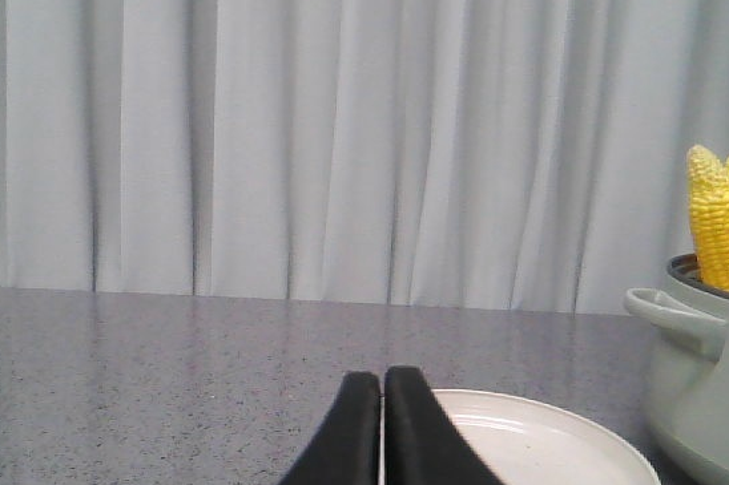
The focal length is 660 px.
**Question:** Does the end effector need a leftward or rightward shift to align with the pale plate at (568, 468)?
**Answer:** To grasp the pale plate at (568, 468), the jaws have to slide right.

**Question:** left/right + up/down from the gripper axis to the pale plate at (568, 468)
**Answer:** To line the gripper up with the pale plate at (568, 468) in its own frame, it should move 12.4 centimeters to the right and 21.6 centimeters down.

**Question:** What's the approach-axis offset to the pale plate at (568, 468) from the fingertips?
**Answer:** The axial distance from the jaws to the pale plate at (568, 468) is 24.0 centimeters.

